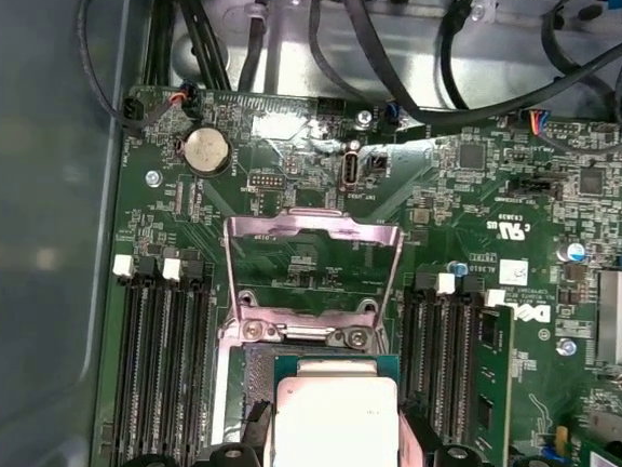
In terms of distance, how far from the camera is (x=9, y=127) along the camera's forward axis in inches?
4.82

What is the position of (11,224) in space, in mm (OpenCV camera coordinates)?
(-90, -3, 128)

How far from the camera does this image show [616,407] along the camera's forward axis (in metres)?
0.194

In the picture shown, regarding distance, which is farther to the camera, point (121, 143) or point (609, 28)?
point (609, 28)

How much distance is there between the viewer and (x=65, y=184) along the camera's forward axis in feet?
0.512

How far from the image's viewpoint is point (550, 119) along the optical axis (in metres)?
0.205

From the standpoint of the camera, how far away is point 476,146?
201 millimetres

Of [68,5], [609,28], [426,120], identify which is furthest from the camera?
[609,28]

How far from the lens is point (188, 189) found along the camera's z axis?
0.197m

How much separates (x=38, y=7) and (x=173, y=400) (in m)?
0.156

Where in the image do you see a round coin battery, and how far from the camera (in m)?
[206, 149], 0.193 m

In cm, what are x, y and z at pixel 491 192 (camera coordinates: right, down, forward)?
(8.5, -1.9, 20.0)

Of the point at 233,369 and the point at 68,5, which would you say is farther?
the point at 233,369

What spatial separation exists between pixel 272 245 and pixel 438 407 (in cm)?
10.4

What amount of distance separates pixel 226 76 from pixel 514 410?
0.689 ft

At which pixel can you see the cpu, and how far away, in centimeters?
[334,430], 14.6 centimeters

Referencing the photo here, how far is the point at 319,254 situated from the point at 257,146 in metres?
0.058

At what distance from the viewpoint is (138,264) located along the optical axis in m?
0.180

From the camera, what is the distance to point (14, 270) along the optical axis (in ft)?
0.432
